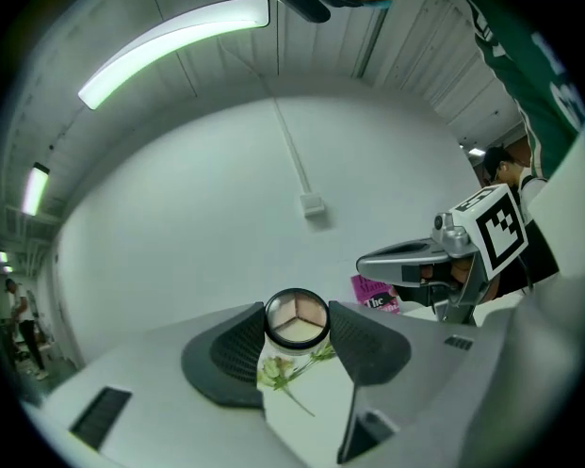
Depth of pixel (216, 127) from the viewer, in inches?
26.7 inches.
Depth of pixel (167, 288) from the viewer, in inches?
21.0 inches.
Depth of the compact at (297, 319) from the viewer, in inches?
3.5 inches.
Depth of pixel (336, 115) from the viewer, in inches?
28.2 inches.
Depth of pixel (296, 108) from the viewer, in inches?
28.1 inches.
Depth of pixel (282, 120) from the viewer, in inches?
27.1 inches.
